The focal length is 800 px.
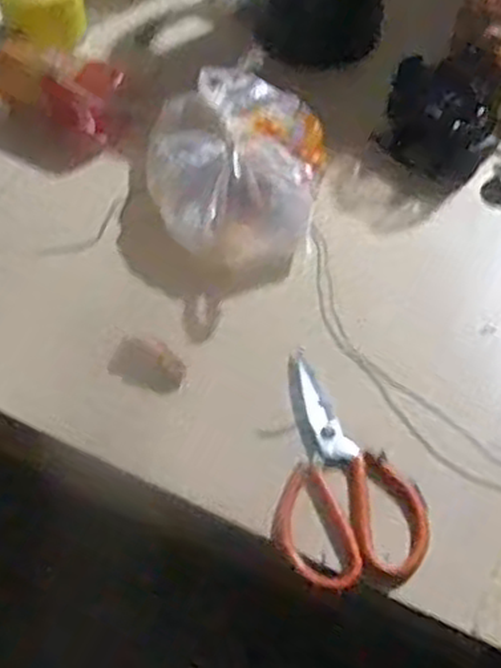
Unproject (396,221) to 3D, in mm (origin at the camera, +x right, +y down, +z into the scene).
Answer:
(137, -106, 752)

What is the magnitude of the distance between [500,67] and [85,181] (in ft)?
1.349

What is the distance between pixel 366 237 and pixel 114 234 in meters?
0.234

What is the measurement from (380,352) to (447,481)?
0.122 meters

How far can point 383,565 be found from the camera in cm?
57.3

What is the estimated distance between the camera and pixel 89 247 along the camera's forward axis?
2.438ft

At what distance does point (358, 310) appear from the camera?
697 millimetres

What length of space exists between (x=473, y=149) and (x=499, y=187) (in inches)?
1.75

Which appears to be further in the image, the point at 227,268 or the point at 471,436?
the point at 227,268

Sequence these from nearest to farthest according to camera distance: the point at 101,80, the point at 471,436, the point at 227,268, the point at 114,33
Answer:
the point at 471,436 → the point at 227,268 → the point at 101,80 → the point at 114,33

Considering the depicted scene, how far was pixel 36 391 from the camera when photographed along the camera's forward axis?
2.161 ft

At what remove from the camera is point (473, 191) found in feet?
2.518

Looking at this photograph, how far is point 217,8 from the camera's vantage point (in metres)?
0.942

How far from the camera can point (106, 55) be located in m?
0.916

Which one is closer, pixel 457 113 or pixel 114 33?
pixel 457 113

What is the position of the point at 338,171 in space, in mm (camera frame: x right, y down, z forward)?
(85, -157, 776)

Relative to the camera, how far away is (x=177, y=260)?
2.329 feet

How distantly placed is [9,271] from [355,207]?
324 millimetres

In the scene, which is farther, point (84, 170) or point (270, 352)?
point (84, 170)

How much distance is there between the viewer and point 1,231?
2.500 ft

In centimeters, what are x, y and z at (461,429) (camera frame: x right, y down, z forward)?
(16.9, 7.6, 63.9)

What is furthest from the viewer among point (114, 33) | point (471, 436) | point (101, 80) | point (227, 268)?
point (114, 33)

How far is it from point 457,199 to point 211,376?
30.0cm
